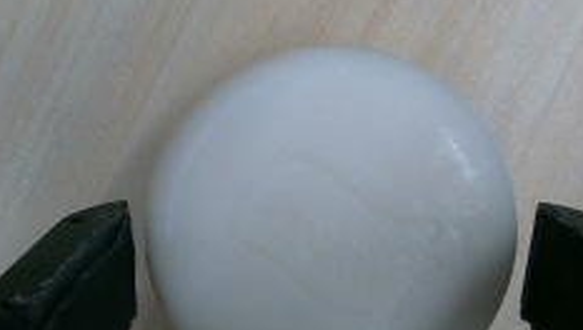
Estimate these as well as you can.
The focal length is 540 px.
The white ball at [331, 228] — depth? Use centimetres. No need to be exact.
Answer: About 9 centimetres.
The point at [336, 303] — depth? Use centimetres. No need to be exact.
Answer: About 9 centimetres.
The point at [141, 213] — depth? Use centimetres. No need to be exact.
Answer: About 12 centimetres.
